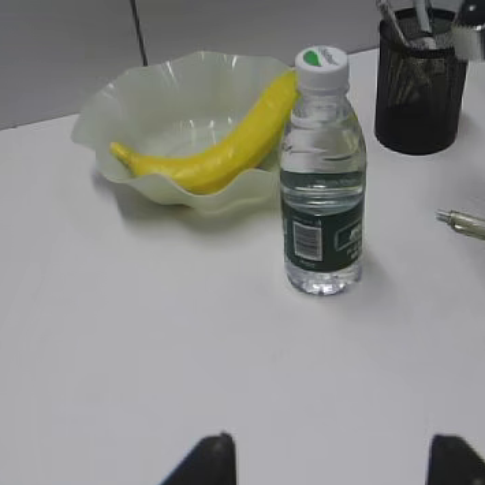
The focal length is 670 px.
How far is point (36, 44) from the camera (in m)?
0.620
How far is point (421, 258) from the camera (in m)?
0.520
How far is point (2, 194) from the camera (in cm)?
58.3
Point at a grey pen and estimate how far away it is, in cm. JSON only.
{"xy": [465, 224], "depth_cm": 54.0}
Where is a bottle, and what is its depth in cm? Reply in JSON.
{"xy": [321, 146], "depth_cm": 41.0}
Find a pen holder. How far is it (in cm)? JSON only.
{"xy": [421, 81], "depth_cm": 56.9}
